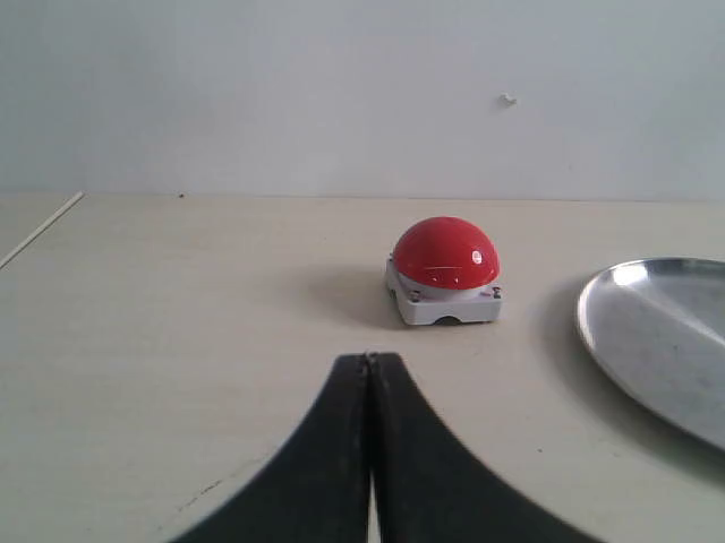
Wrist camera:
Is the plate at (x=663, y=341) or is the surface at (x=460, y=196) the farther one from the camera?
I think the surface at (x=460, y=196).
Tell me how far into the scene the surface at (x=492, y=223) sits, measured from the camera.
64.6 cm or so.
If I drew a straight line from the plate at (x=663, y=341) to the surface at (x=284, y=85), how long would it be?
I get 45.9 cm.
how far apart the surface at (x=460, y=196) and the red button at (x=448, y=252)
Roughly 27.0 cm.
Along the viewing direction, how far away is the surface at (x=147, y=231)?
It's 61.8 cm away.
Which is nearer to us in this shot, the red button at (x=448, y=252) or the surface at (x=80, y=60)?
Looks like the red button at (x=448, y=252).
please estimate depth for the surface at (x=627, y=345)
About 44.8 cm from the camera.
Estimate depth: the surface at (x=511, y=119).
65.8 cm, roughly.
